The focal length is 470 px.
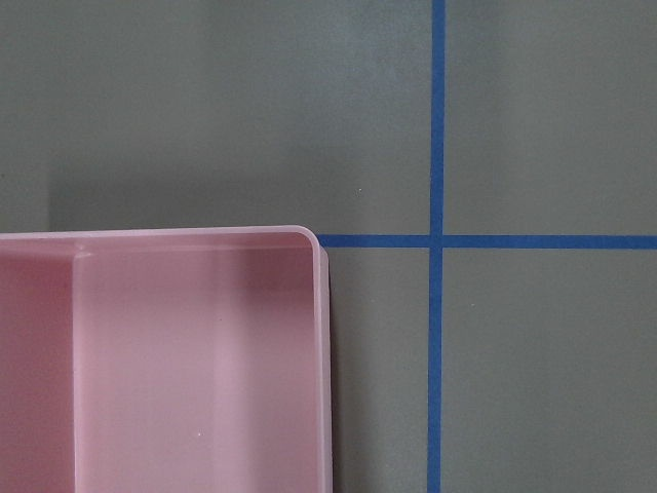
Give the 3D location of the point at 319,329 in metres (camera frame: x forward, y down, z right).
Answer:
(0.282, 0.050, -0.006)

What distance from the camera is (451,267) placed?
1.225ft

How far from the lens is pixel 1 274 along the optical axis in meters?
0.343

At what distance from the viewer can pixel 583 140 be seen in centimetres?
36.2

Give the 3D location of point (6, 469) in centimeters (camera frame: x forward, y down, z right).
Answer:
(34.4, 16.4, -23.6)

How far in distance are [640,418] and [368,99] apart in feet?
1.052

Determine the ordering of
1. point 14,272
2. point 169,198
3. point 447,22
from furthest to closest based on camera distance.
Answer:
point 169,198
point 447,22
point 14,272

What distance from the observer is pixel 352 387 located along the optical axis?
0.381m

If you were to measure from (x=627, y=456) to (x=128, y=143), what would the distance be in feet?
1.547

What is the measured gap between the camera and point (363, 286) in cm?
38.2

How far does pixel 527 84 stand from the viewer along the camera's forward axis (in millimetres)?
369

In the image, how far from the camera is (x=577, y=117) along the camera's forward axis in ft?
1.192

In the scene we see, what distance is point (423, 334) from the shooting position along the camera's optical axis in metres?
0.375

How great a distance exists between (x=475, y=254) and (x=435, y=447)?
6.09 inches

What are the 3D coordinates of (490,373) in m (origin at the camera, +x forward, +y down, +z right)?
(0.368, 0.100, 0.124)

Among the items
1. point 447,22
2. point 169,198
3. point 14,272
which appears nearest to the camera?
point 14,272

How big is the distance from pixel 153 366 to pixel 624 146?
0.414 meters

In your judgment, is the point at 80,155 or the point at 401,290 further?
the point at 80,155

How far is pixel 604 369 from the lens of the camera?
1.172 ft

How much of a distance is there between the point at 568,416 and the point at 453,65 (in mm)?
286

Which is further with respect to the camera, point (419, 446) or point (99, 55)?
point (99, 55)

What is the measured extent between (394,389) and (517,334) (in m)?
0.105

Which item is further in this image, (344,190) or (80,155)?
(80,155)
